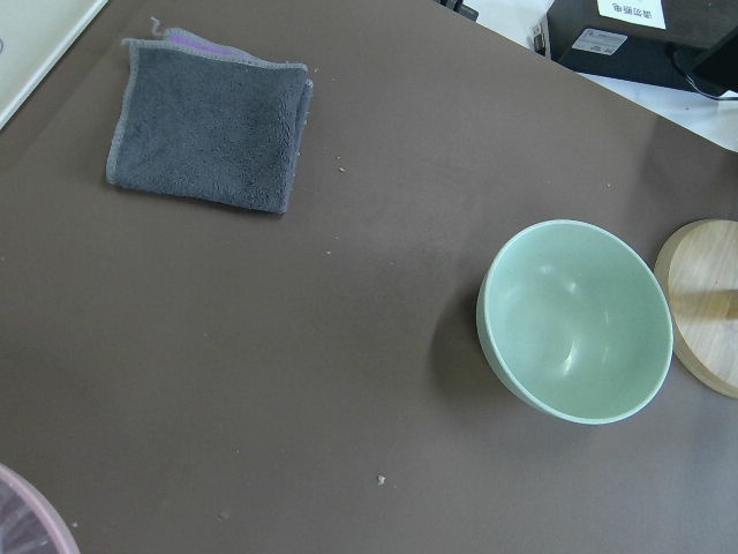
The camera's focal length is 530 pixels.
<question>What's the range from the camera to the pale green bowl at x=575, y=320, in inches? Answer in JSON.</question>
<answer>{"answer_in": 15.4}</answer>
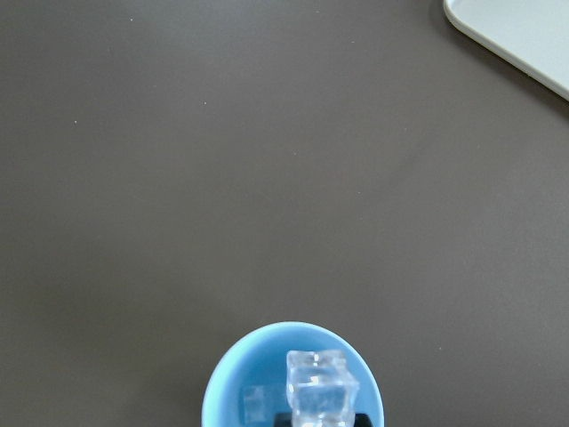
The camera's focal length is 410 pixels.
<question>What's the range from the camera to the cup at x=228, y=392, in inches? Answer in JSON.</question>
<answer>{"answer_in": 8.6}</answer>
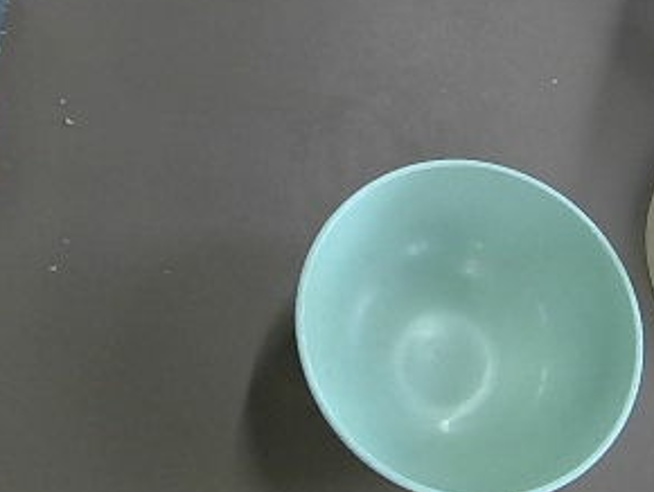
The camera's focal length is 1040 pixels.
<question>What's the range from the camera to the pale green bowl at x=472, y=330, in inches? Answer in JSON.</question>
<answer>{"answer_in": 17.3}</answer>
